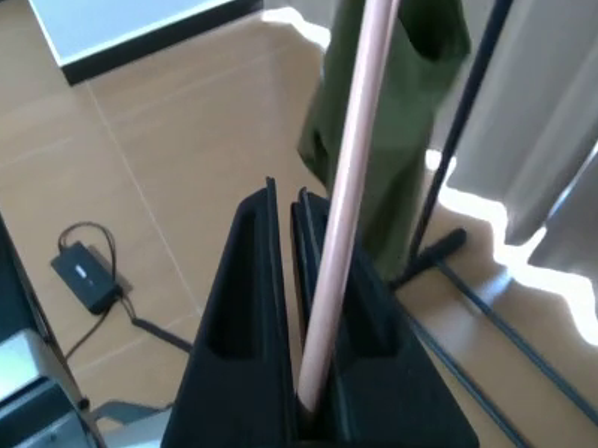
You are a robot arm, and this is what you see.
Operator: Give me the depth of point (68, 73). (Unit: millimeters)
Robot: 1723 millimeters
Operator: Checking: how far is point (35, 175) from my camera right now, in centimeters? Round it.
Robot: 149 centimeters
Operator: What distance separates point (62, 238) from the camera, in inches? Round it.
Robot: 53 inches
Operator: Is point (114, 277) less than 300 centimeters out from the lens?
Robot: yes
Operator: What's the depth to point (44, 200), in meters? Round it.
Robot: 1.43 meters
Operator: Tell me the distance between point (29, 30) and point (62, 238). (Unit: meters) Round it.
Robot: 1.14 meters
